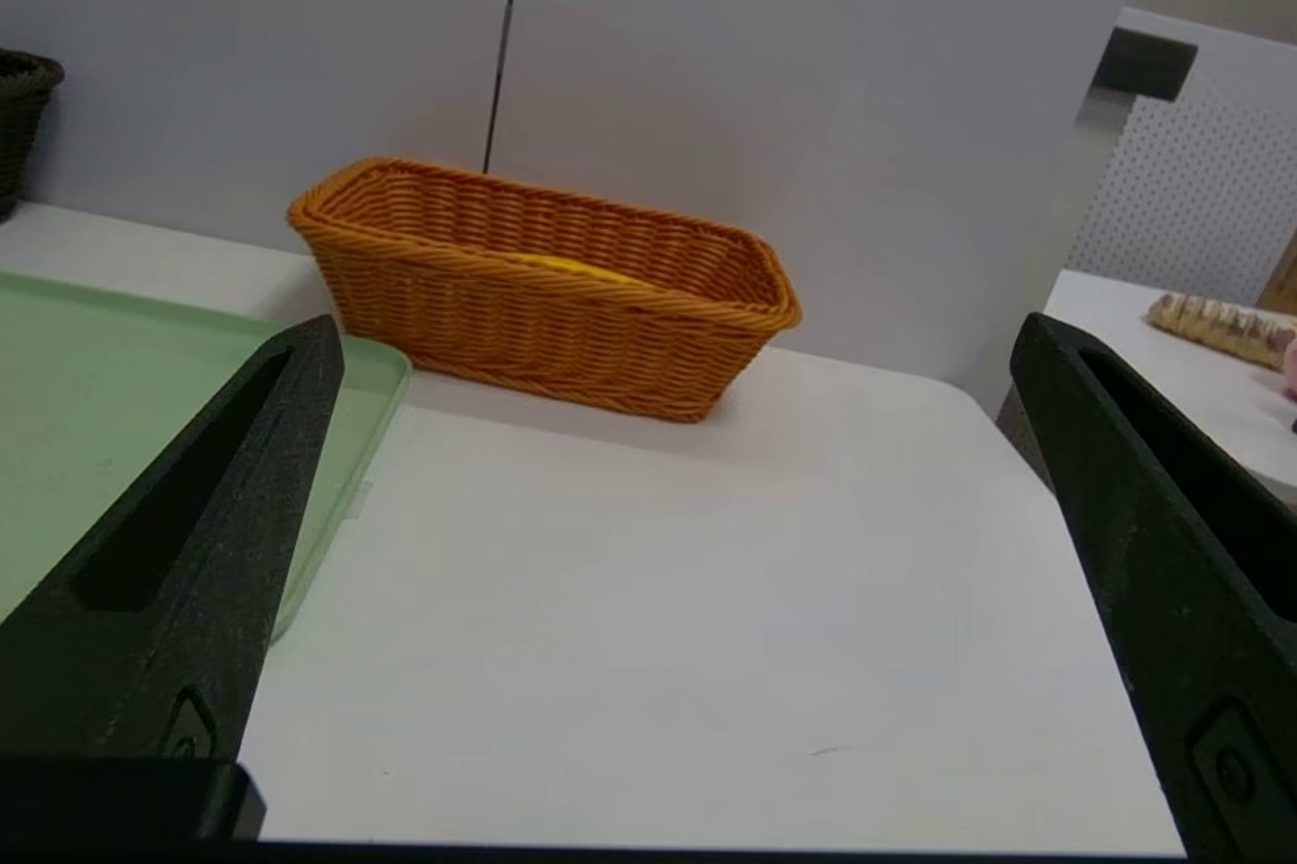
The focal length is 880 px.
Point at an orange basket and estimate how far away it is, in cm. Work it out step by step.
Position in the image: (537, 292)
Opposite edges: (305, 242), (773, 339)
Span in the image = √((773 - 305)² + (339 - 242)²) = 478 px
Physical span ≈ 25.7 cm
Depth = focal length · physical span / span in the image = 880 · 25.7 / 478 = 47.3 cm
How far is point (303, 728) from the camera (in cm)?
27.9
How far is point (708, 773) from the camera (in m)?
0.295
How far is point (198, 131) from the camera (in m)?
0.634
